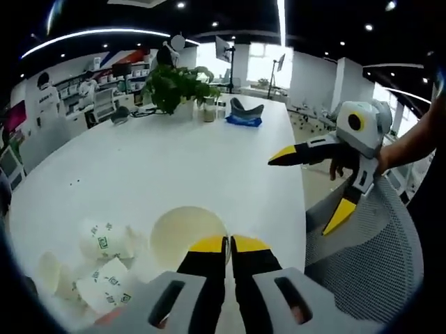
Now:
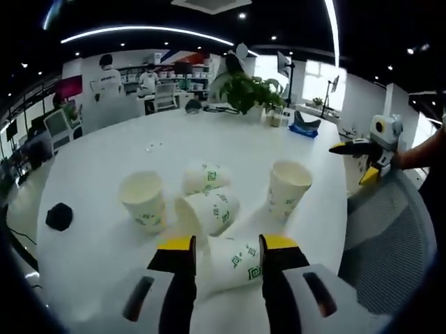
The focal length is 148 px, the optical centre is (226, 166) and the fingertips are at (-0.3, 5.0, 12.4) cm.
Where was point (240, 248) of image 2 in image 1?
out of view
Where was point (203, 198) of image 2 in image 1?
[93, 285]
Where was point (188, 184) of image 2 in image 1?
[88, 254]
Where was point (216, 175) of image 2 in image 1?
[107, 241]
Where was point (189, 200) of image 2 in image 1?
[80, 290]
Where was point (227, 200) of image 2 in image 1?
[119, 282]
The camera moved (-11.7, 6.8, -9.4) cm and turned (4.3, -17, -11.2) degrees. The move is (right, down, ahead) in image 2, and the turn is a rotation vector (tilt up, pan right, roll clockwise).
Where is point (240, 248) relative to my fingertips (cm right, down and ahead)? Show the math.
Same point in image 1: out of view, so can't triangulate
Depth by eye: about 13.9 cm
Right of the camera: about 1.4 cm
Down from the camera: about 8.6 cm
From the fingertips = (right, down, depth) - fingertips = (1.4, 8.6, 13.9) - (-0.3, 5.0, 12.4) = (1.7, 3.6, 1.5) cm
Is that point where the fingertips would close? no
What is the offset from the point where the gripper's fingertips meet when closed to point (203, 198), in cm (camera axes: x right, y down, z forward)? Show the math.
Same point in image 1: (93, 285)
Lens distortion: too large to triangulate
Depth by eye: about 19.7 cm
Right of the camera = (x - centre x) * depth / focal length = (203 - 226) * 19.7 / 148 = -3.1 cm
Down from the camera = (y - centre y) * depth / focal length = (198 - 166) * 19.7 / 148 = 4.3 cm
From the fingertips = (right, down, depth) - fingertips = (-3.1, 4.3, 19.7) - (-0.3, 5.0, 12.4) = (-2.8, -0.7, 7.3) cm
Is that point where the fingertips would close? no
